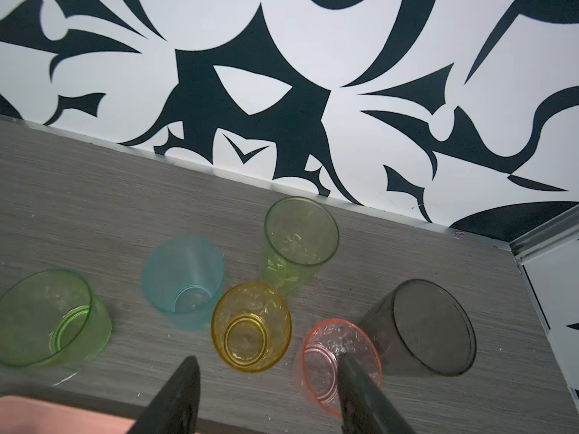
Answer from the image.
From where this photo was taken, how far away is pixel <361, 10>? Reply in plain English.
The depth at pixel <361, 10> is 30.0 centimetres.
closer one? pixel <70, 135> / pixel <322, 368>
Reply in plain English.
The nearer to the camera, of pixel <70, 135> and pixel <322, 368>, is pixel <322, 368>.
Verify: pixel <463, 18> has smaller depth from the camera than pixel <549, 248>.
Yep
